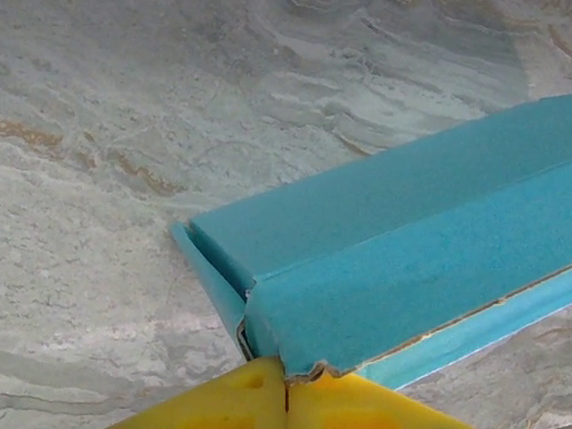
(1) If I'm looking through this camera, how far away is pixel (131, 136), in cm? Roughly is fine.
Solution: about 21 cm
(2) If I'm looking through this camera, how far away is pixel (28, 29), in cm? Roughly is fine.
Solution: about 19 cm
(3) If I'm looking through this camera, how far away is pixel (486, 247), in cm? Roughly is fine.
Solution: about 10 cm
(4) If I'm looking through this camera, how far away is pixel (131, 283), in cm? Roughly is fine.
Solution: about 22 cm
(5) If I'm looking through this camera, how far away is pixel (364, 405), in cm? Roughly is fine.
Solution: about 7 cm
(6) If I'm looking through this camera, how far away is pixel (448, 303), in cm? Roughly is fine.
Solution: about 9 cm
